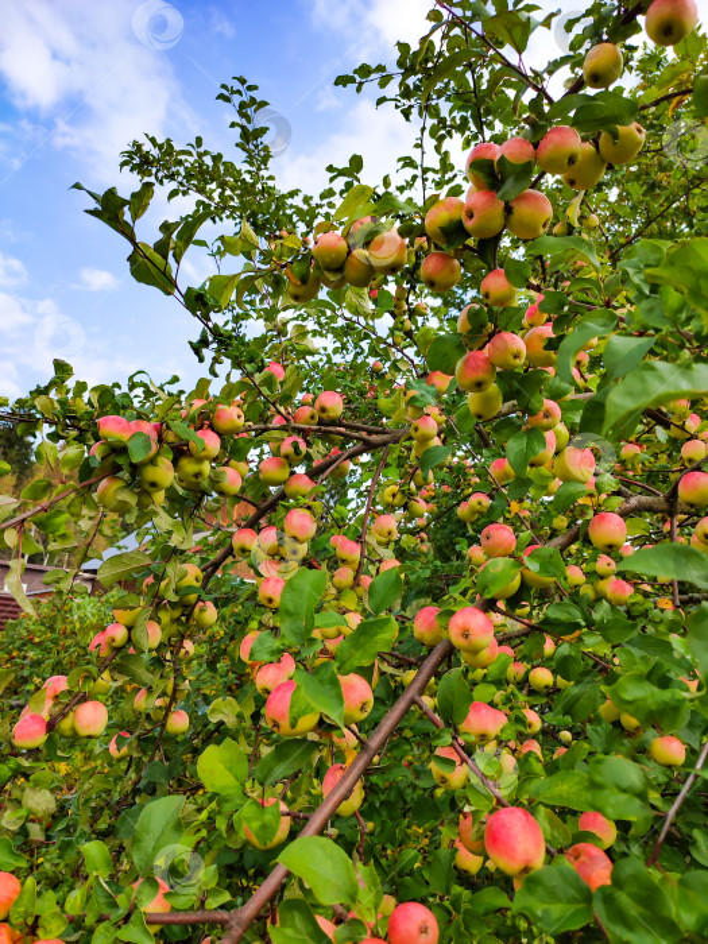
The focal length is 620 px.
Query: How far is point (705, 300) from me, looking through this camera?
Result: 40.1 centimetres.
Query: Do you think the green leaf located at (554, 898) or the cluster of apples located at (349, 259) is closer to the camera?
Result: The green leaf.
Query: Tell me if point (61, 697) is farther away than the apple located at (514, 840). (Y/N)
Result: Y.
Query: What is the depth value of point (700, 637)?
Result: 38.8 centimetres.
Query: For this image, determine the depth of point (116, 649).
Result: 87.8 centimetres.
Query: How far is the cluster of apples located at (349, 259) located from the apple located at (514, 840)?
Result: 58.9 centimetres.
